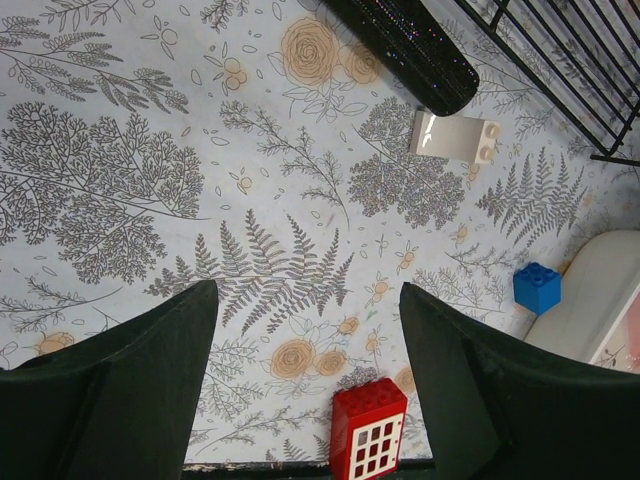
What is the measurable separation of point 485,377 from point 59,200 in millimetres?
236

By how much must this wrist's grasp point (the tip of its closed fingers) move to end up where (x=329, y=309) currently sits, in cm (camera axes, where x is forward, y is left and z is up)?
(18.2, -1.6, -3.7)

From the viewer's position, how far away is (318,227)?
0.30m

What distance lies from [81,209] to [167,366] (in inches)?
6.67

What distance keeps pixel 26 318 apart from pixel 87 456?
0.22m

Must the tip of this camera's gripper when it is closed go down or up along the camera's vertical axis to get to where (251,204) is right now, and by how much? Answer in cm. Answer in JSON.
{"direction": "up", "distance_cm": 4.5}

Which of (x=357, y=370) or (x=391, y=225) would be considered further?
(x=357, y=370)

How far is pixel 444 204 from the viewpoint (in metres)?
0.34

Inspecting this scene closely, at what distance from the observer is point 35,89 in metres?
0.20

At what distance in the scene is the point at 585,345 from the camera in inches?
15.58

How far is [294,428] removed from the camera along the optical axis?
14.46 inches

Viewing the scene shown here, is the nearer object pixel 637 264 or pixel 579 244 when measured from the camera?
pixel 637 264

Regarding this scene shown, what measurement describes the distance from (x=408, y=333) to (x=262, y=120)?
0.17 metres

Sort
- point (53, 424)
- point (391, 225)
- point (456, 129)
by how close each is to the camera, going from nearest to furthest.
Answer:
point (53, 424), point (456, 129), point (391, 225)

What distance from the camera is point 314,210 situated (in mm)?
291

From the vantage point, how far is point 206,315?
0.444 ft

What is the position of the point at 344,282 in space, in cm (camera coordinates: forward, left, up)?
(32.8, -2.7, -3.2)

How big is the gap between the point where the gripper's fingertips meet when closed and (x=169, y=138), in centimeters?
14.4

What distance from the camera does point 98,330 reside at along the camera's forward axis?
25.8 cm

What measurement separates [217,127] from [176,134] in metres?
0.03

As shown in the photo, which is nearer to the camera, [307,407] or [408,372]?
[307,407]

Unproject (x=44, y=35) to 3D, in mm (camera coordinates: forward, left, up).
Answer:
(194, 134, 104)

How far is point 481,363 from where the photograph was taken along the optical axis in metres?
0.08

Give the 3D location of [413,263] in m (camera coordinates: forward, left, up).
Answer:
(0.352, -0.091, -0.018)

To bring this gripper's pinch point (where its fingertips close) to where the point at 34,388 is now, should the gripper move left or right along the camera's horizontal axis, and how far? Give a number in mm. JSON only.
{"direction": "left", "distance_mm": 36}

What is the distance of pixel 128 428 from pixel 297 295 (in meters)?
0.23

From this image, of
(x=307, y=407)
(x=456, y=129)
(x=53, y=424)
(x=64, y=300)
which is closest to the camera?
(x=53, y=424)
